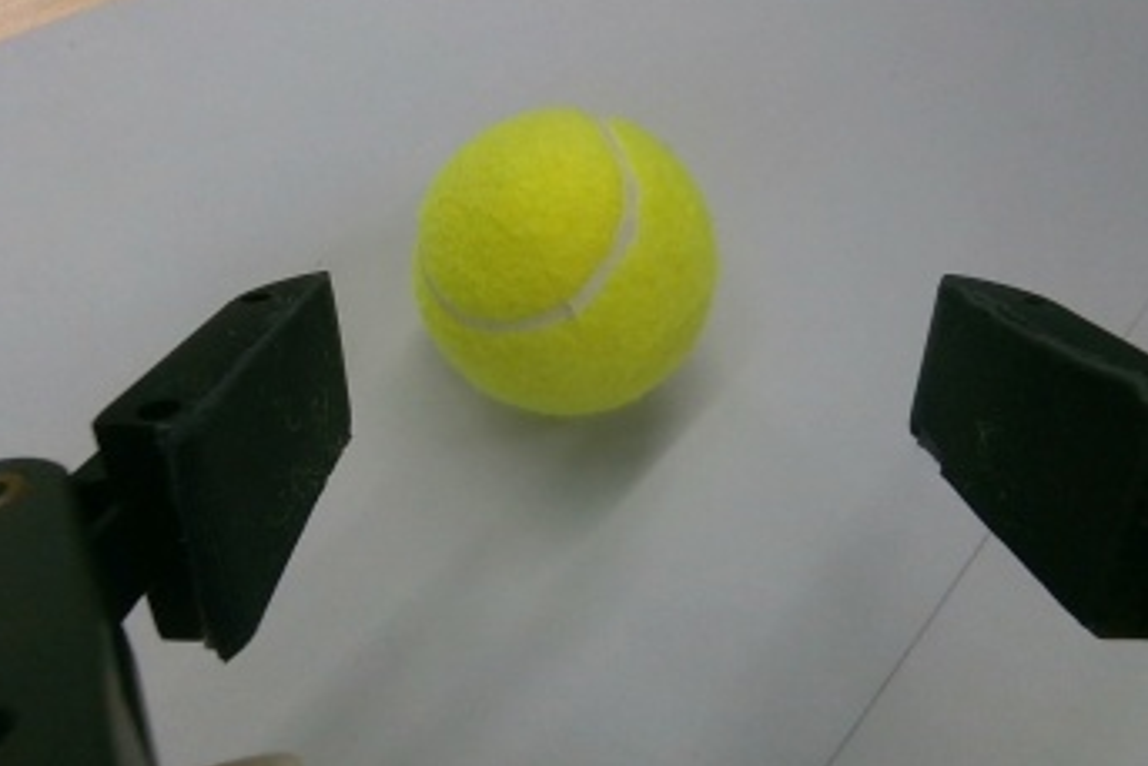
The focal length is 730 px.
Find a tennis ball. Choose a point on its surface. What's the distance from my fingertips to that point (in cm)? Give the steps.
Where the fingertips would meet: pixel (617, 346), depth ≈ 10.8 cm
Tennis ball: pixel (563, 255), depth ≈ 13.1 cm
Forward = object depth - fingertip depth = 13.1 - 10.8 = 2.3 cm
Right of the fingertips ≈ -0.9 cm
Down from the fingertips ≈ -1.7 cm
Straight-line distance = sqrt(forward^2 + right^2 + down^2) = sqrt(2.3^2 + (-0.9)^2 + (-1.7)^2) = 3.0 cm
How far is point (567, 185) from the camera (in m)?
0.132
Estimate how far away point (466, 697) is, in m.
0.148
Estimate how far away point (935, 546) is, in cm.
17.5
